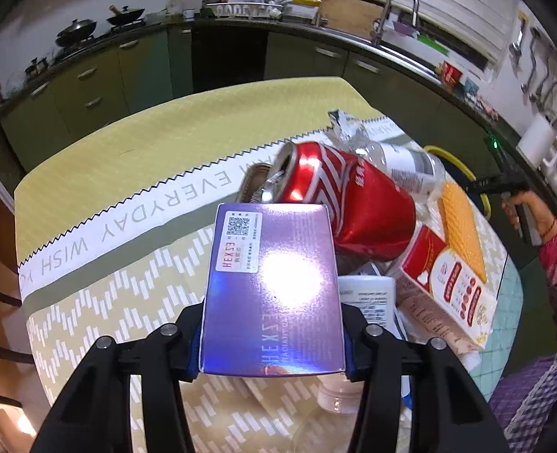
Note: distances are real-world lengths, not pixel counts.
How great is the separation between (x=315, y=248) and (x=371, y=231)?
0.068m

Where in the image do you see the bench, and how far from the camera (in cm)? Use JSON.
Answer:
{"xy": [125, 218], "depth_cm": 17.9}

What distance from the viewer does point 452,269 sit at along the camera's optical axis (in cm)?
13.8

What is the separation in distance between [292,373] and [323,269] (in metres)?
0.042

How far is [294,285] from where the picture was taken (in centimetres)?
8.5

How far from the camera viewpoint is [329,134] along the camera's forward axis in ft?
0.965

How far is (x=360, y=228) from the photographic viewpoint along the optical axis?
5.61 inches

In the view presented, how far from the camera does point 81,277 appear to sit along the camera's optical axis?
13.9 cm

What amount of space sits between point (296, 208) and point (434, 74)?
1265 mm

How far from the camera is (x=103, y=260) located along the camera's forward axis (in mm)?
153

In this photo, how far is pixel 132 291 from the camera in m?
0.145

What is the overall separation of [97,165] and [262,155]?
205 mm

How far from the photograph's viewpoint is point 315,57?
30.56 inches

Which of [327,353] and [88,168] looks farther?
[88,168]

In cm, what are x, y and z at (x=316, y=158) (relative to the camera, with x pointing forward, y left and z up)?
(12.6, -2.2, 3.9)

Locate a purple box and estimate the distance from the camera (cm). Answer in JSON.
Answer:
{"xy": [271, 284], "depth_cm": 8.5}

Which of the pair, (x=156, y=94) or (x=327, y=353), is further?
(x=156, y=94)

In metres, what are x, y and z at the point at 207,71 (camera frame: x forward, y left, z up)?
(1.151, 0.441, 0.988)

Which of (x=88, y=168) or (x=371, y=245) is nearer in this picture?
(x=371, y=245)
